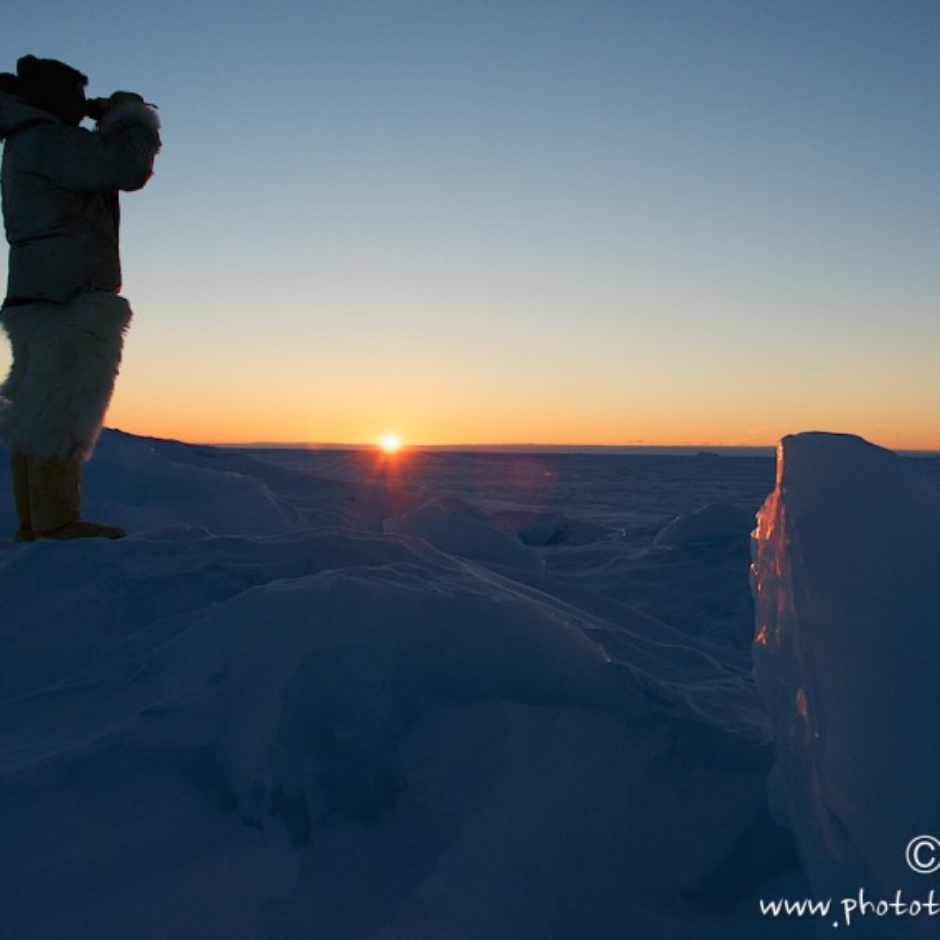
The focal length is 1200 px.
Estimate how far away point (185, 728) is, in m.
2.821
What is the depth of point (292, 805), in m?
2.714
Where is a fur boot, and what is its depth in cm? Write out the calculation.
Location: (61, 502)
Edge pixels: (33, 457), (84, 538)
Span in the image = sqrt((84 - 33)**2 + (538 - 457)**2) = 96 px
True span ~ 33.1 cm
Depth = focal length * true span / span in the image = 1200 * 33.1 / 96 = 413.8 cm
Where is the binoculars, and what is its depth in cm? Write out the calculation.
Location: (109, 103)
Edge pixels: (84, 109), (154, 104)
Span in the image = sqrt((154 - 84)**2 + (109 - 104)**2) = 70 px
True span ~ 24.7 cm
Depth = focal length * true span / span in the image = 1200 * 24.7 / 70 = 423.4 cm
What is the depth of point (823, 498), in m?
2.813
